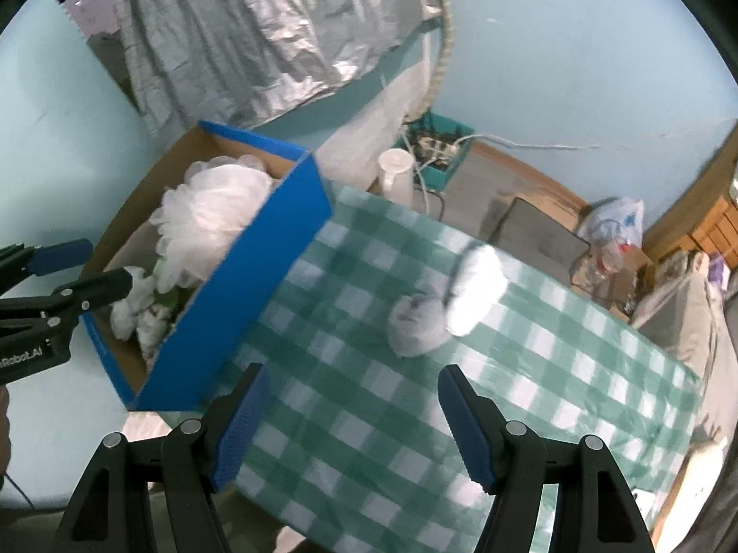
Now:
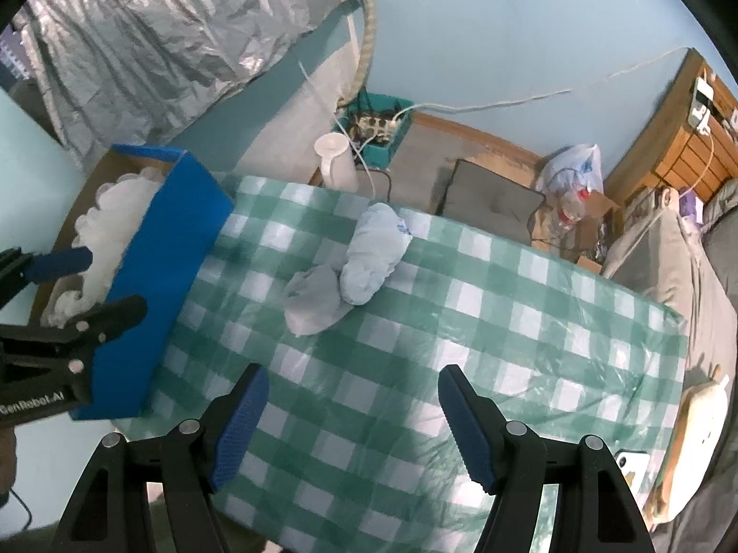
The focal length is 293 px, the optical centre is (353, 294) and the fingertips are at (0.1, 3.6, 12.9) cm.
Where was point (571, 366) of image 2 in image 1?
[610, 409]
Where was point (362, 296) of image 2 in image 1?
[463, 329]
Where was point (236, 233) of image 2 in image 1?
[334, 243]
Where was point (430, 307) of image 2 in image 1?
[513, 345]
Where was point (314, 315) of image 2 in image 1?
[419, 339]
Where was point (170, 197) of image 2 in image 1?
[284, 196]
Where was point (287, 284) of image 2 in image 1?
[395, 307]
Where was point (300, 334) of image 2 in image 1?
[401, 355]
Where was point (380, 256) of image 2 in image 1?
[485, 295]
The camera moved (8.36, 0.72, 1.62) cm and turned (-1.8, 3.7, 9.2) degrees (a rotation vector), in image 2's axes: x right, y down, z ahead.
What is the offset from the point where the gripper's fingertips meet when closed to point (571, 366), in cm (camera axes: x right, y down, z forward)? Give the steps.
Match in image 1: (610, 409)
Lens distortion: too large to triangulate
Estimated depth ≈ 22.8 cm
Right of the camera ≈ 21.9 cm
Down from the camera ≈ 7.3 cm
From the fingertips = (right, down, depth) - fingertips = (21.9, 7.3, 22.8) - (0.1, 3.6, 12.9) = (21.8, 3.7, 9.9) cm
Would the fingertips close on that exact spot? no
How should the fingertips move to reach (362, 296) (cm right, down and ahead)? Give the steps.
Match in image 1: (463, 329)
Lens distortion: too large to triangulate
Estimated depth ≈ 25.4 cm
Right of the camera = (x - centre x) × depth / focal length = (362 - 353) × 25.4 / 293 = 0.8 cm
Down from the camera = (y - centre y) × depth / focal length = (296 - 294) × 25.4 / 293 = 0.2 cm
From the fingertips = (right, down, depth) - fingertips = (0.8, 0.2, 25.4) - (0.1, 3.6, 12.9) = (0.7, -3.4, 12.5) cm
Would the fingertips close on that exact spot? no
